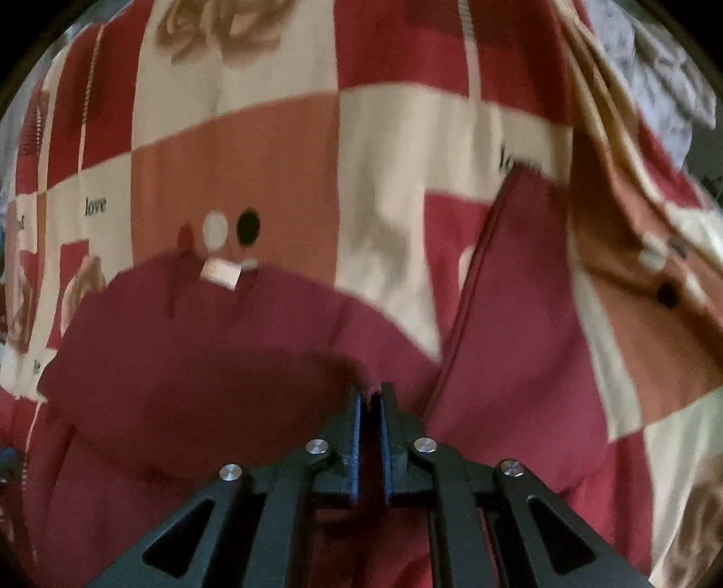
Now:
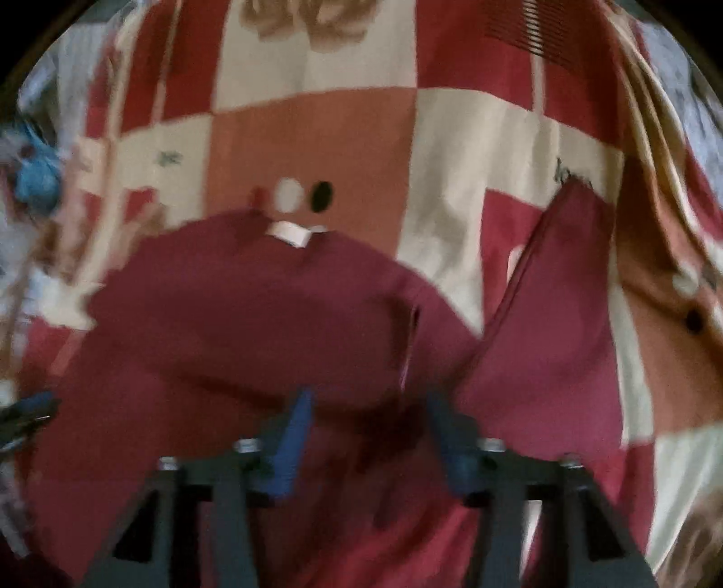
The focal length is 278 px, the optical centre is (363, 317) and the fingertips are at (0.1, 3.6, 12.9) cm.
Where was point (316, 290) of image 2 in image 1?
[254, 334]
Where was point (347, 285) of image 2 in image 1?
[285, 325]
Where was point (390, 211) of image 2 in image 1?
[323, 232]
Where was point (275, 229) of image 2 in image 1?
[206, 270]
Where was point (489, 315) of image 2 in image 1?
[445, 332]
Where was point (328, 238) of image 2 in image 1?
[260, 273]
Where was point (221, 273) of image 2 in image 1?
[156, 329]
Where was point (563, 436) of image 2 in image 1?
[548, 447]
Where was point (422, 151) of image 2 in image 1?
[351, 160]
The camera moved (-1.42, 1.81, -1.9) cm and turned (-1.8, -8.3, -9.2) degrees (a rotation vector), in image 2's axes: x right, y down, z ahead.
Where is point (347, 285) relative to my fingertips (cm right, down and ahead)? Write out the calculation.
Match in image 1: (285, 325)
Lens distortion: small
Without the rotation = (285, 325) rotated by (1.8, 8.3, 9.2) degrees = (327, 307)
Disparity in y = 307 − 285 = 22 px
Pixels from centre = 307 − 317 = -10 px
Depth = (focal length × move down − pixels from centre × move ahead) / disparity = (278 × 1.81 − (-10) × (-1.9)) / 22 = (503.18 − 19) / 22 = 484.18 / 22 = 22.0 cm
Right of the camera = (x − centre x) × depth / focal length = (347 − 363) × 22.0 / 278 = -1.3 cm
Down from the camera = (y − centre y) × depth / focal length = (285 − 317) × 22.0 / 278 = -2.5 cm
Offset = (right, down, depth) − fingertips = (-1.3, -2.5, 22.0) − (0.1, 3.6, 12.9) = (-1.4, -6.1, 9.1) cm
Is that point where the fingertips would close? no
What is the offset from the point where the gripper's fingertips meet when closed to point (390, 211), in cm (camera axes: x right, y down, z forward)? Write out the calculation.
Match in image 1: (323, 232)
Lens distortion: too large to triangulate
Estimated depth ≈ 24.9 cm
Right of the camera ≈ 2.6 cm
Down from the camera ≈ -10.1 cm
Offset = (right, down, depth) − fingertips = (2.6, -10.1, 24.9) − (0.1, 3.6, 12.9) = (2.5, -13.7, 12.0) cm
Is that point where the fingertips would close? no
